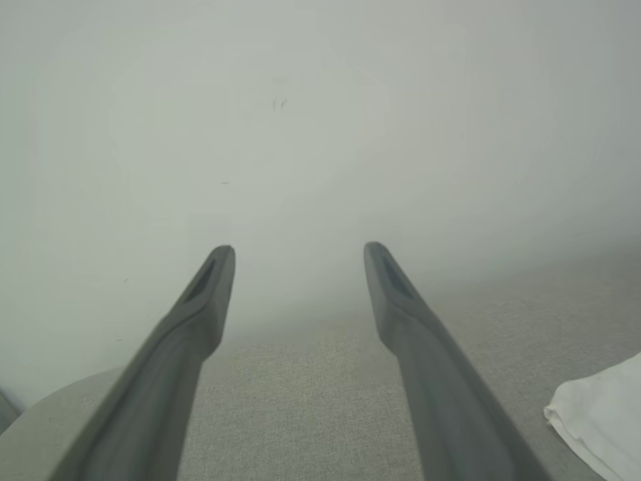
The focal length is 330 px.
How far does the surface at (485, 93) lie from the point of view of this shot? 47.8 centimeters
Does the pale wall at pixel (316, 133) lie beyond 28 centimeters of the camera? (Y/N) Y
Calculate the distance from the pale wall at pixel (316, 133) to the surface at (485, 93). 25.9 centimeters
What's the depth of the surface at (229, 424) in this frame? 28.4 centimeters
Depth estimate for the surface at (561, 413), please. 23.1 centimeters
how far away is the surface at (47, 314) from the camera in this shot 54.5 centimeters
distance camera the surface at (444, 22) 43.7 centimeters
